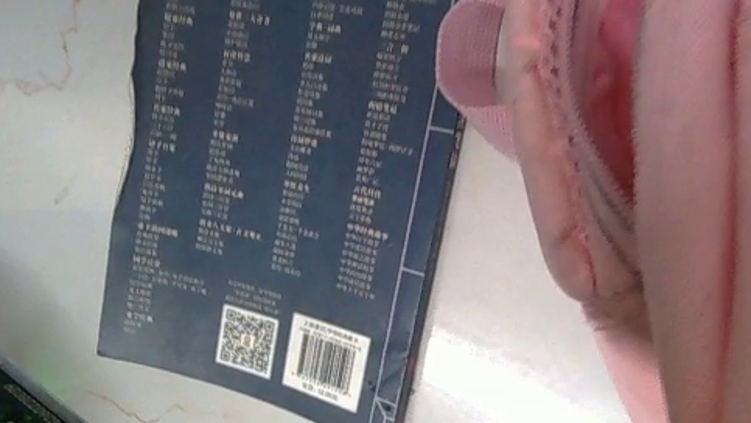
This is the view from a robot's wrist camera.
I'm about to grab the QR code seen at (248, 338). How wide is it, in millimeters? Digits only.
23

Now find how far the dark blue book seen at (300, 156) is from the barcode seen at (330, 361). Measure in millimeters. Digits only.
78

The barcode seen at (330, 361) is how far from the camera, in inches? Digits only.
9.1

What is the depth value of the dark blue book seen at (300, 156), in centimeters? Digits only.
22.3

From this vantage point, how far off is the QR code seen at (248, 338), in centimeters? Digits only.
24.2

